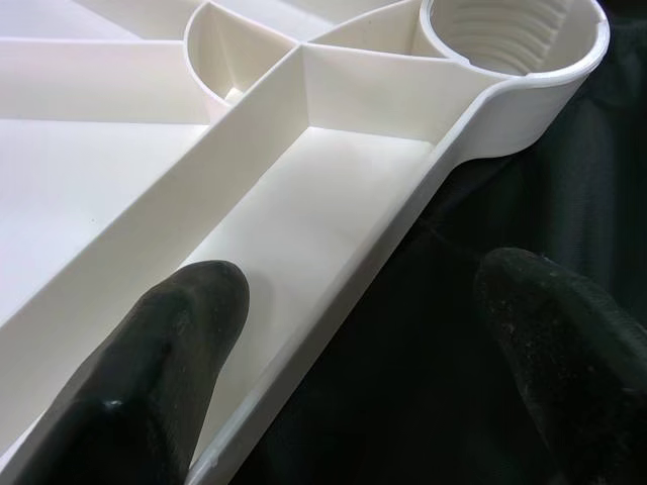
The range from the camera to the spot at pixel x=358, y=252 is 10 cm.
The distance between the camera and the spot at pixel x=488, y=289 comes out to 9 cm.
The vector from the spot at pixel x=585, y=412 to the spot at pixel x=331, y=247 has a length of 8 cm.
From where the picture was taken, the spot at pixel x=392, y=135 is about 14 cm away.
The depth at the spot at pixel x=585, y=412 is 6 cm.
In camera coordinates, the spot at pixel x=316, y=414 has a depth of 10 cm.
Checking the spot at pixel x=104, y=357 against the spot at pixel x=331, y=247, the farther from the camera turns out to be the spot at pixel x=331, y=247.
